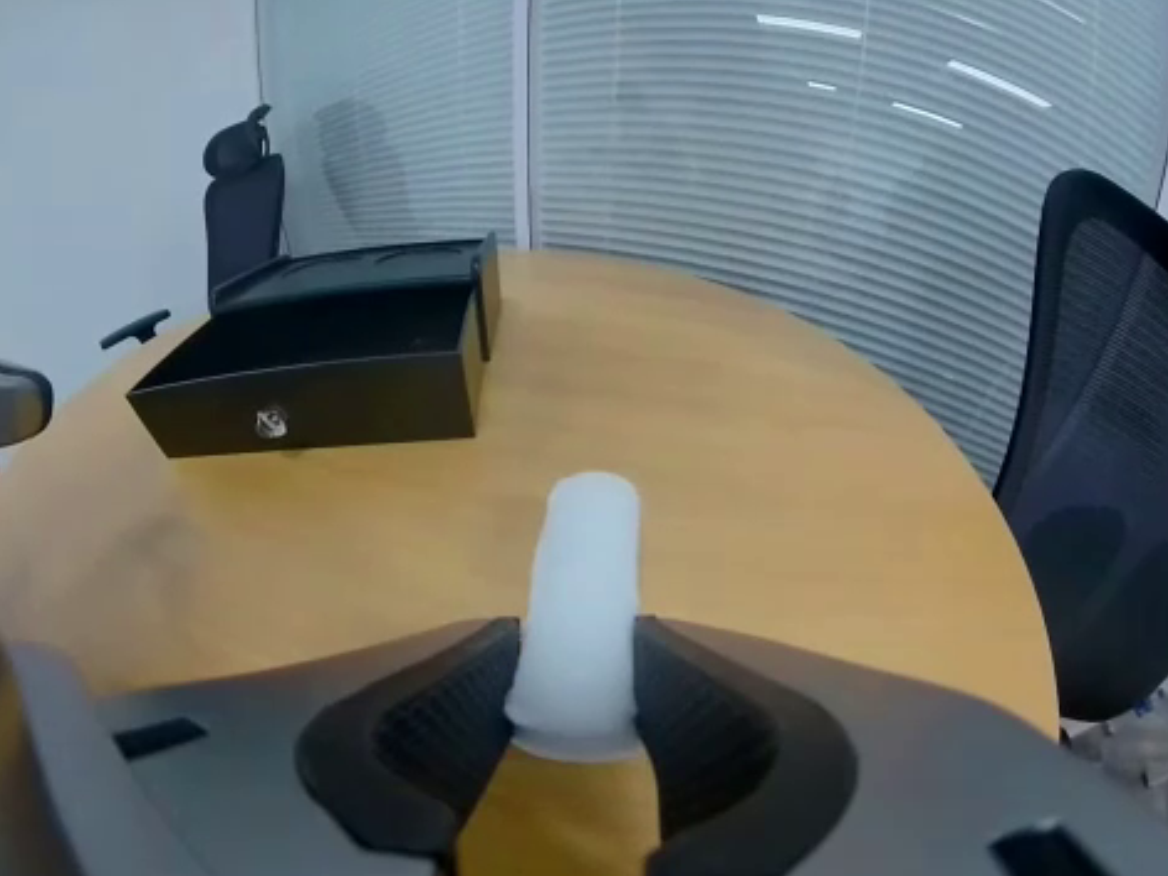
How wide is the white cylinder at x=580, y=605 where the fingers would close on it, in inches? 1.2 in.
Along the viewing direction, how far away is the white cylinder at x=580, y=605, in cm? 10.0 cm.
